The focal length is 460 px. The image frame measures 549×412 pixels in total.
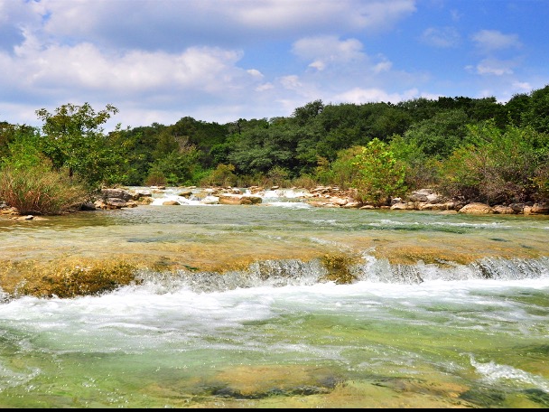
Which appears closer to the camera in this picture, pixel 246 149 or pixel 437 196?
pixel 437 196

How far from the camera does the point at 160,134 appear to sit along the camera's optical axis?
67.0 meters

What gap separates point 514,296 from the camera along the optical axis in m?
6.66

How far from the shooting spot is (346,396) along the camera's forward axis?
2993mm

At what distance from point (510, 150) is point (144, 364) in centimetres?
1986

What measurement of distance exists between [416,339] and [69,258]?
4.61m

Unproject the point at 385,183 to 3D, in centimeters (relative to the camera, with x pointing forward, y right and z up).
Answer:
(2255, 511, 104)

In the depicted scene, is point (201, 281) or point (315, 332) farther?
point (201, 281)

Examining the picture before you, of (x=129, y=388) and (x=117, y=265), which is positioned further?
(x=117, y=265)

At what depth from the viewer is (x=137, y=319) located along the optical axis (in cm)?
492

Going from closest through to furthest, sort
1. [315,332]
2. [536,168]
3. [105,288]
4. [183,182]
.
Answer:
[315,332] → [105,288] → [536,168] → [183,182]

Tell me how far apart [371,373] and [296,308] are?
2190 millimetres

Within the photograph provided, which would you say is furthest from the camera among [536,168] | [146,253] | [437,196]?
[437,196]

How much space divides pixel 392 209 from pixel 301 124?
42.6 meters

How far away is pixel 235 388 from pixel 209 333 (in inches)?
58.5

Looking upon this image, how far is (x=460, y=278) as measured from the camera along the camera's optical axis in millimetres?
7670

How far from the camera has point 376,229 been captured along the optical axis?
1176 centimetres

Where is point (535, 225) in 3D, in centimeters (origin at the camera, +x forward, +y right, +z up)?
(1373, 708, -53)

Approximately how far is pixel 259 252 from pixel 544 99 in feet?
118

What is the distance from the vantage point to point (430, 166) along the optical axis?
27.5m

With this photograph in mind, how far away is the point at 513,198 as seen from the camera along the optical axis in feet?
65.8

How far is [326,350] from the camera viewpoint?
13.4ft

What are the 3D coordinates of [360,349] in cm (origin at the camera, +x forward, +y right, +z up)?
(416, 74, -125)
